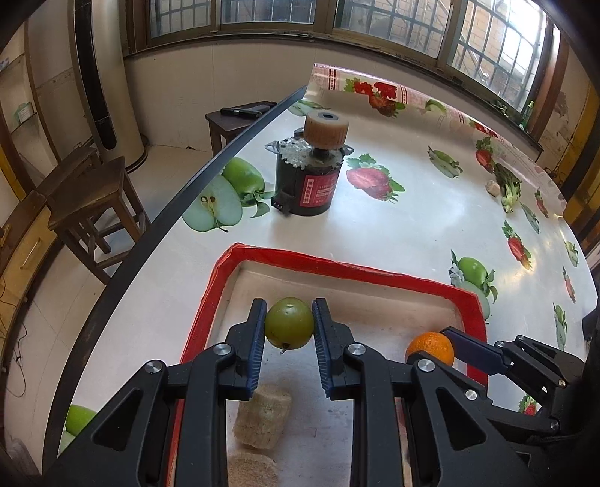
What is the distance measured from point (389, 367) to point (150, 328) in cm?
14.1

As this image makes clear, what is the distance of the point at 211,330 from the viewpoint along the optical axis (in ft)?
0.445

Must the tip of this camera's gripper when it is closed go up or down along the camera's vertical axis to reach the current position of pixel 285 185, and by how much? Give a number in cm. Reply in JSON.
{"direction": "up", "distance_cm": 8.6}

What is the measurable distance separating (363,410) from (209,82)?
5.134 feet

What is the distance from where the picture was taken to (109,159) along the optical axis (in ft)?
4.049

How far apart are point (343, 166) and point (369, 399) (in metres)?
0.265

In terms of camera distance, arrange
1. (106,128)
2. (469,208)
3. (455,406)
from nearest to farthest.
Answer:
(455,406), (469,208), (106,128)

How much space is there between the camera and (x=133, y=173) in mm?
1403

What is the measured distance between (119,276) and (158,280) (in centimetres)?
3.9

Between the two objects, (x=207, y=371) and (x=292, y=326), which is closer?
(x=207, y=371)

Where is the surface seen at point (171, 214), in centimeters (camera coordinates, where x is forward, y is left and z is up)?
(17.9, 10.0, 2.7)

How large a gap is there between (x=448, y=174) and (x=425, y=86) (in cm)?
91.5

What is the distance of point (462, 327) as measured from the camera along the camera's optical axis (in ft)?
0.484

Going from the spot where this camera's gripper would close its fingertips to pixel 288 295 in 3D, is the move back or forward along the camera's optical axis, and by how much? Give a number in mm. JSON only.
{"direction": "forward", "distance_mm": 33}

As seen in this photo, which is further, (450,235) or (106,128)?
(106,128)

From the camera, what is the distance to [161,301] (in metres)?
0.138

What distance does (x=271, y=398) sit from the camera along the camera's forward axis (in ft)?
0.335

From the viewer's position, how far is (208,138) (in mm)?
1464

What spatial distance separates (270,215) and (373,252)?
0.100 m

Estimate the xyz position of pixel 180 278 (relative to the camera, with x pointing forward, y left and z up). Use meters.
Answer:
(0.152, 0.077, -0.024)

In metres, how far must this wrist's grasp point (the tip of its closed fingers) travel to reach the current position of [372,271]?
0.062

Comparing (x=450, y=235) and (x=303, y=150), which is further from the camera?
(x=450, y=235)

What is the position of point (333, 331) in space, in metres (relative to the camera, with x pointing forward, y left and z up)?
(0.091, -0.019, -0.036)

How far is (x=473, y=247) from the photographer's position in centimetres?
21.2

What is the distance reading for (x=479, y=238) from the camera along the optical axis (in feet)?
0.730

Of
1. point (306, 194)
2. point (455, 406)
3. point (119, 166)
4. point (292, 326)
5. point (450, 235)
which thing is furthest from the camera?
point (119, 166)

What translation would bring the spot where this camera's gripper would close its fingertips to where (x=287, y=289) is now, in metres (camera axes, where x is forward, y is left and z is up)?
(0.036, 0.000, 0.003)
